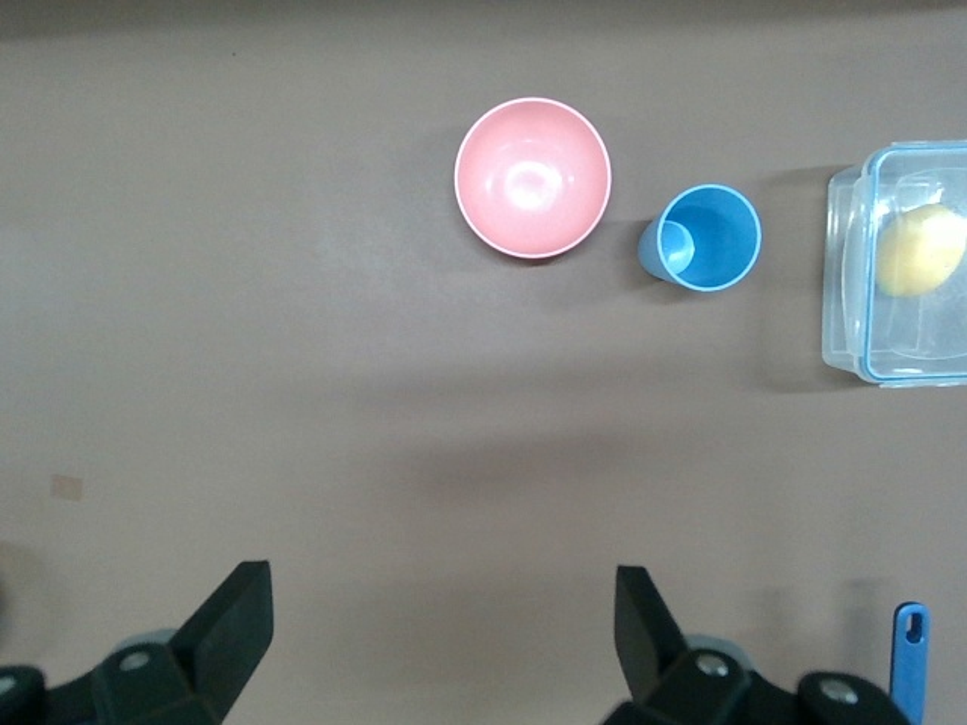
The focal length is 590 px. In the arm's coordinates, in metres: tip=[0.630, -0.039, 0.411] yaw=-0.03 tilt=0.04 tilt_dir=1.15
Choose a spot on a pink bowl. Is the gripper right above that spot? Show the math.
Pink bowl: at (532, 175)
Spot straight below the gripper: (466, 391)
Gap right in the image ≈ 0.064 m
Gap up in the image ≈ 0.202 m
Image right, in the arm's axes = (cos(yaw), sin(yaw)) = (cos(-0.03), sin(-0.03)) = (1.000, -0.030)
Image up, in the arm's axes = (-sin(yaw), cos(yaw)) = (0.030, 1.000)
Move = gap right × image right + gap up × image up = 0.064 × (1.000, -0.030) + 0.202 × (0.030, 1.000) = (0.070, 0.200) m
Goal = tip + move = (0.630, -0.039) + (0.070, 0.200) = (0.700, 0.161) m
Length of the move = √(0.070² + 0.200²) = 0.212 m
Lined up (within 0.02 m)? 0.212 ≥ 0.02, so no
